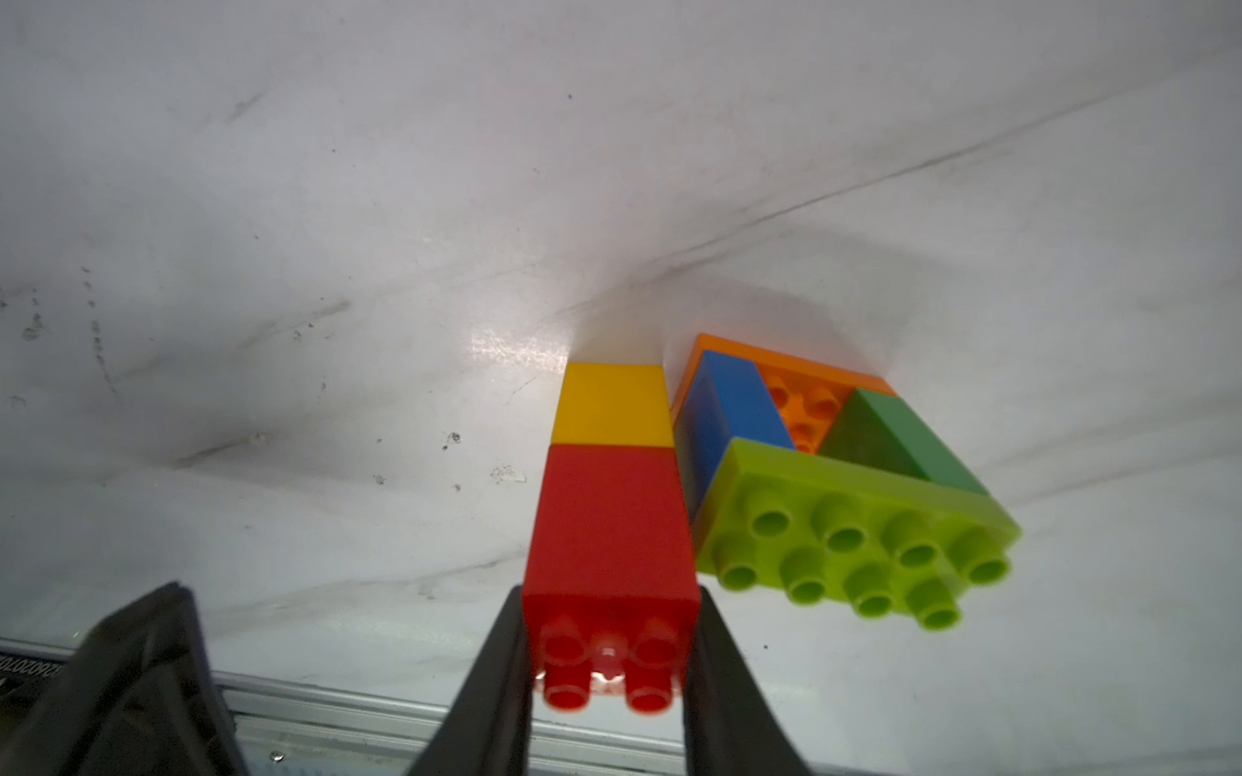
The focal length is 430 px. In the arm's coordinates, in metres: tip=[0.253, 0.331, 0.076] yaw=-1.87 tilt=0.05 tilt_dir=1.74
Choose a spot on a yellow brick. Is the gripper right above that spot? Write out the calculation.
Yellow brick: at (612, 403)
Where the gripper would land: (609, 619)
Gap right in the image ≈ -0.001 m
Gap up in the image ≈ 0.025 m
Image right, in the arm's axes = (cos(yaw), sin(yaw)) = (cos(-1.87), sin(-1.87)) = (-0.295, -0.956)
Image up, in the arm's axes = (-sin(yaw), cos(yaw)) = (0.956, -0.295)
Move = gap right × image right + gap up × image up = -0.001 × (-0.295, -0.956) + 0.025 × (0.956, -0.295) = (0.024, -0.006) m
New position = tip + move = (0.253, 0.331) + (0.024, -0.006) = (0.277, 0.325) m
Length of the move = √(0.024² + (-0.006)²) = 0.025 m
Lined up (within 0.02 m)? 0.025 ≥ 0.02, so no
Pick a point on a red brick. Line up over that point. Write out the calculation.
Red brick: at (609, 537)
Where the gripper would land: (609, 619)
Gap right in the image ≈ 0.000 m
Gap up in the image ≈ 0.023 m
Image right, in the arm's axes = (cos(yaw), sin(yaw)) = (cos(-1.87), sin(-1.87)) = (-0.295, -0.956)
Image up, in the arm's axes = (-sin(yaw), cos(yaw)) = (0.956, -0.295)
Move = gap right × image right + gap up × image up = 0.000 × (-0.295, -0.956) + 0.023 × (0.956, -0.295) = (0.022, -0.007) m
New position = tip + move = (0.253, 0.331) + (0.022, -0.007) = (0.275, 0.324) m
Length of the move = √(0.022² + (-0.007)²) = 0.023 m
Lined up to begin with (within 0.02 m)? 0.023 ≥ 0.02, so no
